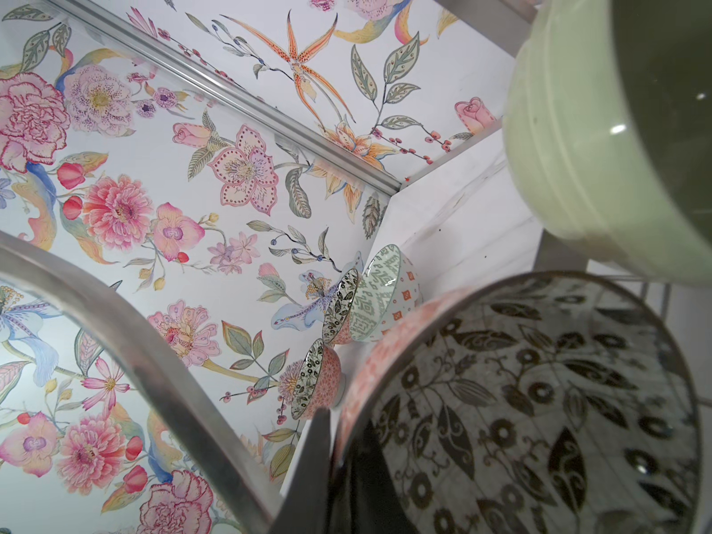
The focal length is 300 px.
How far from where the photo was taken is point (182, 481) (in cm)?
56.2

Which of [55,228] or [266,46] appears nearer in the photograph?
[266,46]

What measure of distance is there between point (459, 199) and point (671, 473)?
12.36 inches

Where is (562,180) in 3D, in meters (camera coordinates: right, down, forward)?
(0.061, -0.024, 0.091)

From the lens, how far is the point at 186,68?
1.820 ft

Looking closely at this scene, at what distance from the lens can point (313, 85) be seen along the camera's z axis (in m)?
0.498

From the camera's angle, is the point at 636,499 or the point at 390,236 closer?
the point at 636,499

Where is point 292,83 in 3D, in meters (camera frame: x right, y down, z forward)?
(-0.116, -0.309, 0.515)

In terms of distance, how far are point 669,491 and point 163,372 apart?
0.563ft

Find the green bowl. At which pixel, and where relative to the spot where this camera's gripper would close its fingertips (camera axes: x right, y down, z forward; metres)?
(592,161), offset (0.069, -0.072, -0.015)

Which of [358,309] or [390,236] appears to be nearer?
[358,309]

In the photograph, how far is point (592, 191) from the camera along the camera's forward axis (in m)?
0.085

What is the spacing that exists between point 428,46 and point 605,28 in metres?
0.355

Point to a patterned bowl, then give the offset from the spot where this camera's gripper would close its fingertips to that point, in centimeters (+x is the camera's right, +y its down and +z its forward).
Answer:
(523, 406), offset (7.7, 0.8, 3.6)

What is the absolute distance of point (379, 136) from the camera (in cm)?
56.0

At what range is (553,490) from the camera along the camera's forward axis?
4.97 inches

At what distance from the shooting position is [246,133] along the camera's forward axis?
61.0 cm

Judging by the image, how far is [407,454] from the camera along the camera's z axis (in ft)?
0.394

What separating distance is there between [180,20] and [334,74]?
0.281 m
